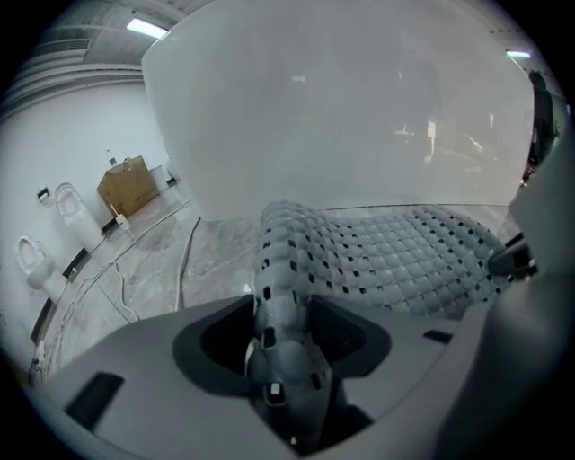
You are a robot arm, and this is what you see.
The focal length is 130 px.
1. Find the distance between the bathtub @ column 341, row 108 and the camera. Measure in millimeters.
188 millimetres
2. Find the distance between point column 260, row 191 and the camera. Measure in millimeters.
320 millimetres
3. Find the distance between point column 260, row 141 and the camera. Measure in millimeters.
247 millimetres
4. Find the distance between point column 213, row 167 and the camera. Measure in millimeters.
291 millimetres
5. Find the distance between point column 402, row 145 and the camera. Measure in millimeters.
204 millimetres
